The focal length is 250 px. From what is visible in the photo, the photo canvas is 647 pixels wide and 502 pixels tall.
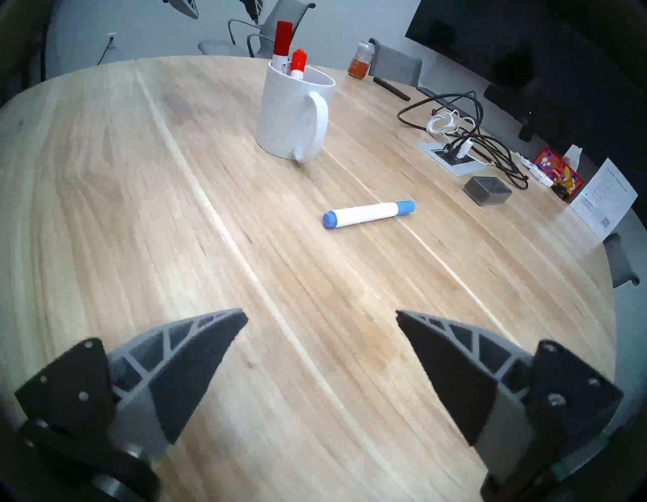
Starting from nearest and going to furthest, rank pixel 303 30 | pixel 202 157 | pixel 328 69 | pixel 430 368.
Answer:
pixel 430 368 < pixel 202 157 < pixel 328 69 < pixel 303 30

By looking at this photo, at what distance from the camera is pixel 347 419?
14.5cm

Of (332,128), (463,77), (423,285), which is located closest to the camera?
(423,285)

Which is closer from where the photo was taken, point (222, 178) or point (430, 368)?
point (430, 368)

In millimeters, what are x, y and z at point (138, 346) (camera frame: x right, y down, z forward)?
(-53, 30, 65)

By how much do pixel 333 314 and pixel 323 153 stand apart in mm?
251

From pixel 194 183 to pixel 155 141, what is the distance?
91 mm

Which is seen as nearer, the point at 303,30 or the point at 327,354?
the point at 327,354

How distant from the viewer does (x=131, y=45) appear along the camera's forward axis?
1.388 m

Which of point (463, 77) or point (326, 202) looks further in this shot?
point (463, 77)

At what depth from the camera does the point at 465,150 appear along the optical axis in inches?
21.92

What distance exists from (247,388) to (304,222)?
0.514 feet

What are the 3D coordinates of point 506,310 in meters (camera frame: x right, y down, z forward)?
(0.219, 0.076, 0.260)

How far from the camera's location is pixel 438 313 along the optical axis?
0.225 meters

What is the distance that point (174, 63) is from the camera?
1.433ft

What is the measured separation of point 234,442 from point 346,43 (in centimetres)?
208.3

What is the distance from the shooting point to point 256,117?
367mm

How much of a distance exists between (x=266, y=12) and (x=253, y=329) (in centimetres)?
263.9

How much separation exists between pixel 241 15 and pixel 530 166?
2.302 metres

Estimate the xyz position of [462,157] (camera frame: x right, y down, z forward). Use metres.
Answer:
(0.352, -0.219, 0.570)

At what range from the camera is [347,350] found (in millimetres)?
175

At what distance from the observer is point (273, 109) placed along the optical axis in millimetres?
272

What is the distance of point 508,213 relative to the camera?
0.454m
